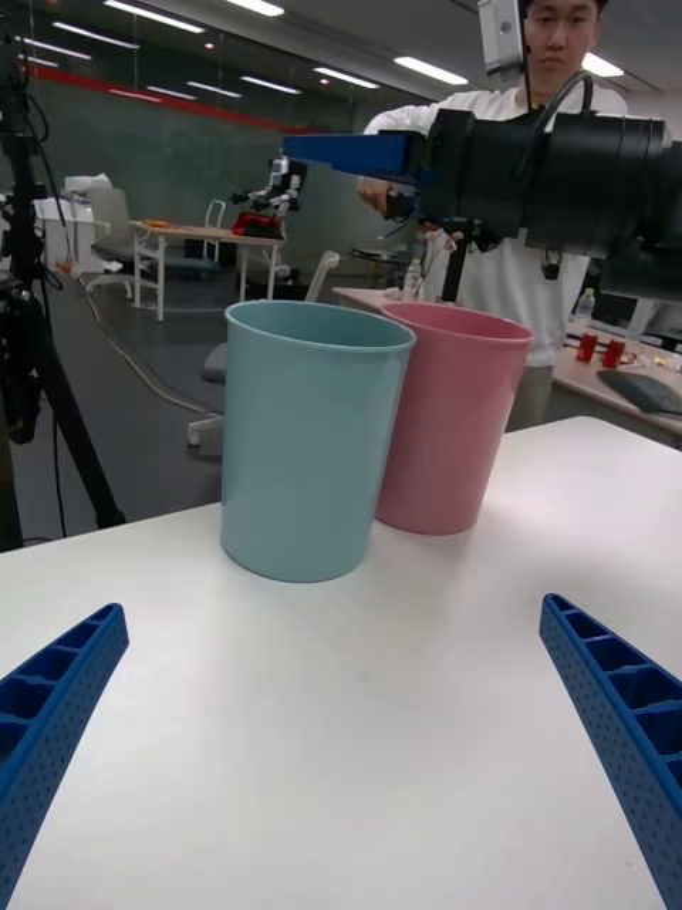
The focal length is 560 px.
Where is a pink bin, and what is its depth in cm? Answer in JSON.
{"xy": [461, 387], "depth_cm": 48.2}
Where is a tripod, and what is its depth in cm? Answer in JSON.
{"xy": [29, 359], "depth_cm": 74.6}
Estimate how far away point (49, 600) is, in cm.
38.9
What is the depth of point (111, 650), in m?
0.14
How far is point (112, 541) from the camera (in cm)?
46.7
